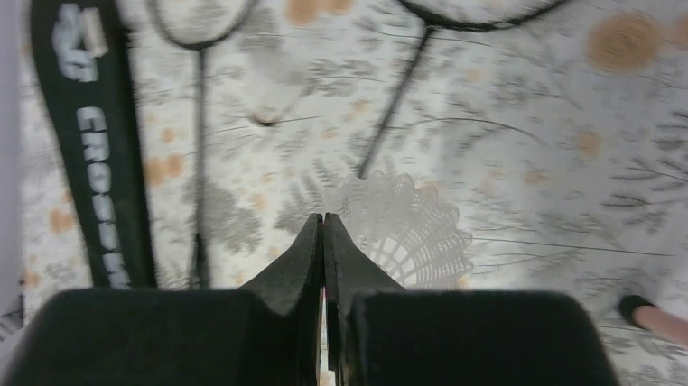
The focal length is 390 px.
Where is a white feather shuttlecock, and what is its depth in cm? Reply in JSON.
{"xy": [398, 221], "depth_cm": 33.8}
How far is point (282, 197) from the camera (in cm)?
40.2
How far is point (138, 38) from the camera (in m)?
0.509
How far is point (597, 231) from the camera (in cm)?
26.5
